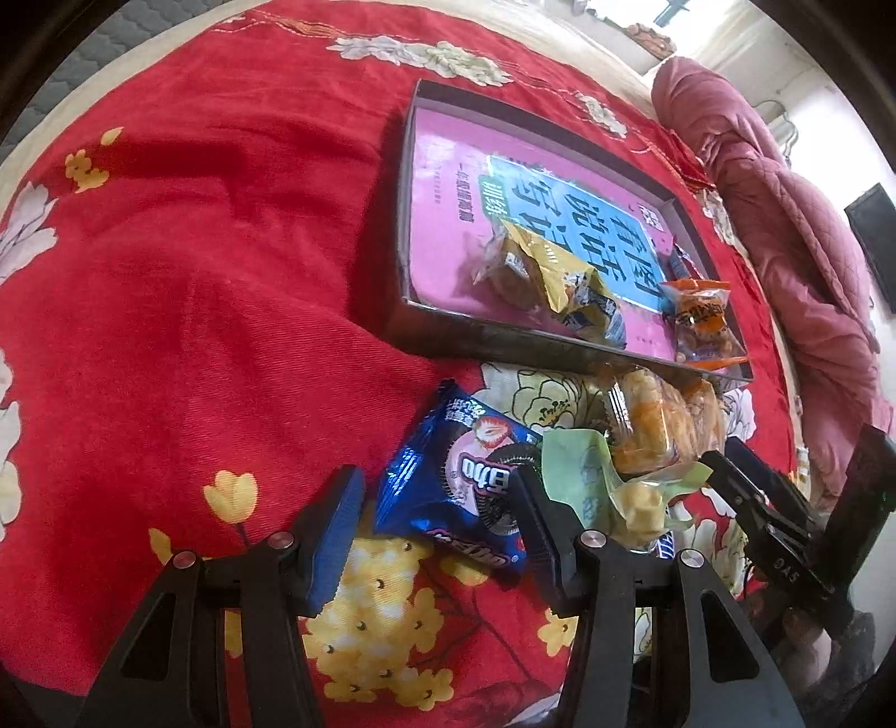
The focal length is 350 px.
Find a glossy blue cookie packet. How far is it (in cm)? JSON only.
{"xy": [443, 489], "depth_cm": 10.9}
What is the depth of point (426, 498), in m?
0.11
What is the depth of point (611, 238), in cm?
23.2
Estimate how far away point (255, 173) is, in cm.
14.4
